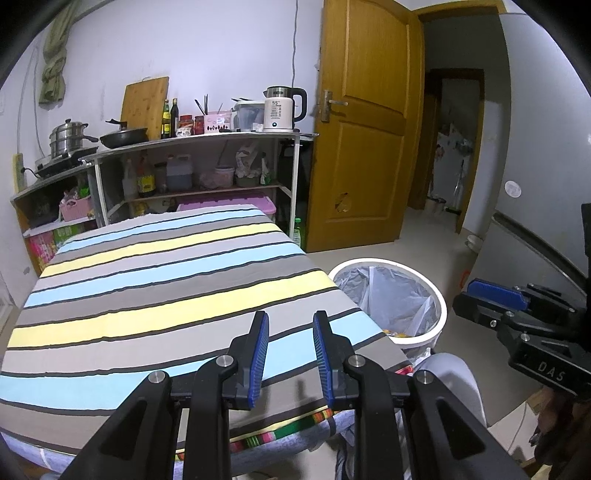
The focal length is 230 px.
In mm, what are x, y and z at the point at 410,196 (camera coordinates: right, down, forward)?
(1492, -775, 2535)

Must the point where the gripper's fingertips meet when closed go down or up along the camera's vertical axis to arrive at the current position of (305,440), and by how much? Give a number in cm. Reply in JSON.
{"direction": "down", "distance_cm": 12.5}

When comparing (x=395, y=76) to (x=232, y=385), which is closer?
(x=232, y=385)

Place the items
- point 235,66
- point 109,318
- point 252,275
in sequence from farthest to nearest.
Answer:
point 235,66, point 252,275, point 109,318

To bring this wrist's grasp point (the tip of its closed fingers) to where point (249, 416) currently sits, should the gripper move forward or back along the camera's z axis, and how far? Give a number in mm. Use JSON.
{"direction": "forward", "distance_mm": 26}

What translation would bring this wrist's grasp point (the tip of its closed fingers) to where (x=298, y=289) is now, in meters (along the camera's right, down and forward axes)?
(0.008, 0.010, 0.191)

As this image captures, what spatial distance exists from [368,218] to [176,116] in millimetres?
1391

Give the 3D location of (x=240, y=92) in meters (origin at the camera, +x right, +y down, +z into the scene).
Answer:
(-0.327, -1.022, 1.108)

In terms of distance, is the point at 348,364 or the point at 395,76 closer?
the point at 348,364

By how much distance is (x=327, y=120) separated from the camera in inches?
40.36

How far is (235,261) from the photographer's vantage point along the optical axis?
36.8cm

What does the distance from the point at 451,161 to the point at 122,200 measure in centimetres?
385.0

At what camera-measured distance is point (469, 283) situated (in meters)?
0.15

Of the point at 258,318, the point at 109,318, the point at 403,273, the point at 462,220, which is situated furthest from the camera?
the point at 462,220

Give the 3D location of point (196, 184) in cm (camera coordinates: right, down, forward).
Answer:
(-57.0, -43.4, 121.1)

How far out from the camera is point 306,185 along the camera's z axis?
128.4 centimetres

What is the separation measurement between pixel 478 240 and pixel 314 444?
2.45m

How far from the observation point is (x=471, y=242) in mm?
1694

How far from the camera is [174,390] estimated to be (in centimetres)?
6.3

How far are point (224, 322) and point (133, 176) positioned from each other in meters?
1.24

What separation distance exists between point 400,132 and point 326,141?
576mm

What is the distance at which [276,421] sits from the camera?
15.0cm

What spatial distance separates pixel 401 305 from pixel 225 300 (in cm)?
38.7

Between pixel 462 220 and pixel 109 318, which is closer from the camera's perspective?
pixel 109 318

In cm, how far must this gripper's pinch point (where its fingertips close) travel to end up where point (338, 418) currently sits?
12.4

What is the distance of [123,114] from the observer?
87.3cm

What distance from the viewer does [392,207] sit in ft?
4.88
